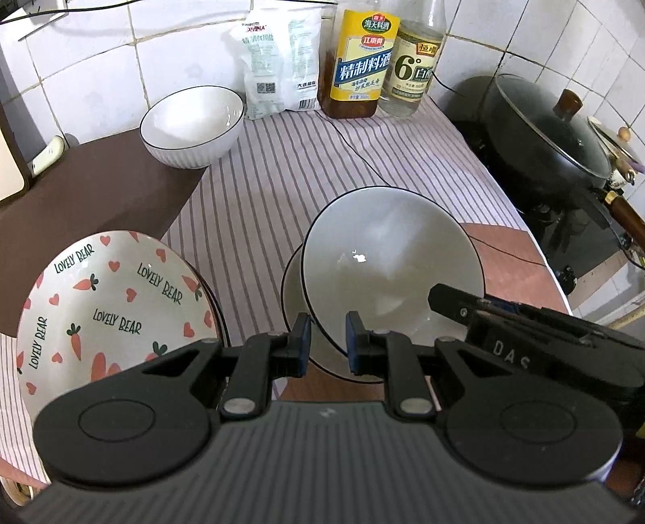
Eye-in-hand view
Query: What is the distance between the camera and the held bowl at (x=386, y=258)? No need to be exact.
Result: about 20 cm
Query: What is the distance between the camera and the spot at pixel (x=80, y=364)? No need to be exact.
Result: about 17 cm
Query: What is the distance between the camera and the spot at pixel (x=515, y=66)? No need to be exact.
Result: about 43 cm
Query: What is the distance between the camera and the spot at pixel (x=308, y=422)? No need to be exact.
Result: about 6 cm
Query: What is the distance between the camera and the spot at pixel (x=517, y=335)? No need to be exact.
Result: about 10 cm
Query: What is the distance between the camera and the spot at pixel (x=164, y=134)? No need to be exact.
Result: about 30 cm
